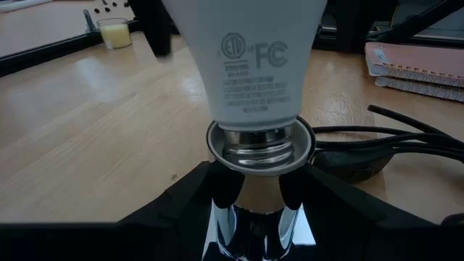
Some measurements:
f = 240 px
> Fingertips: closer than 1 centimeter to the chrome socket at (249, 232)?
nope
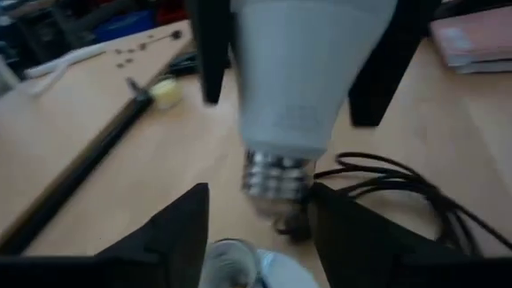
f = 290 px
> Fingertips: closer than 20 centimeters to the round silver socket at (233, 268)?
yep
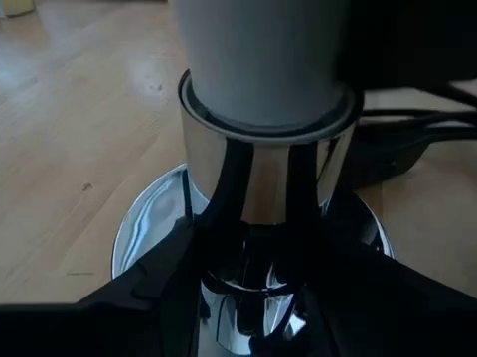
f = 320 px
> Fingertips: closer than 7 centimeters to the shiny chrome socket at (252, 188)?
yep
